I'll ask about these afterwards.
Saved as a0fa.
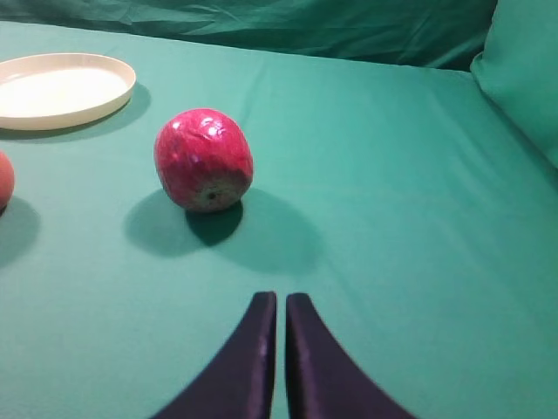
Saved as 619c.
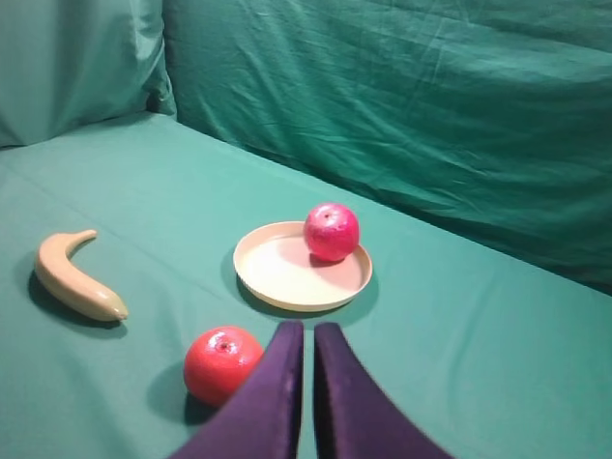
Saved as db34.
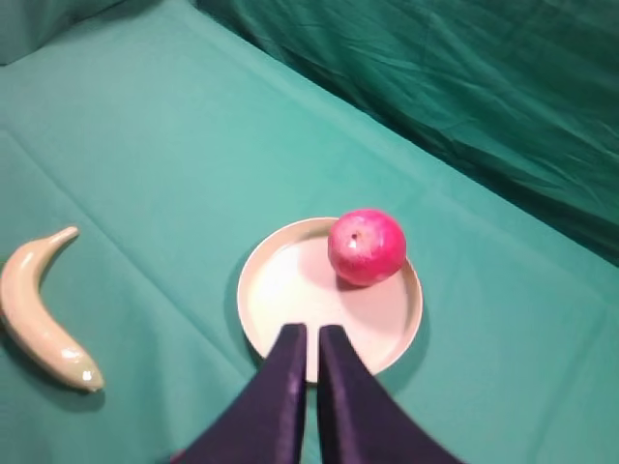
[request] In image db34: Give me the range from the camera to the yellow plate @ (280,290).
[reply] 18.6 inches
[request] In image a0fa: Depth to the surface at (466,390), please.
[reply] 9.8 inches
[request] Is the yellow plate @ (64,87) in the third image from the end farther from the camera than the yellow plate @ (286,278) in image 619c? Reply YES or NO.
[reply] NO
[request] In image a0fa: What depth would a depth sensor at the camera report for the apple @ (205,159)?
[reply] 12.0 inches
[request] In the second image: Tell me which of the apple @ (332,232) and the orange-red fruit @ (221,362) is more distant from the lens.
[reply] the apple
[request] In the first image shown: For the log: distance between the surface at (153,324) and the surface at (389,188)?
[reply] 9.6 inches
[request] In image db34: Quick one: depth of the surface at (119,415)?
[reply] 15.9 inches
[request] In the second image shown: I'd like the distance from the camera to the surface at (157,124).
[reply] 42.6 inches
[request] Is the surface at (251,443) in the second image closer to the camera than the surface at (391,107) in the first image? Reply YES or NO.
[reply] YES
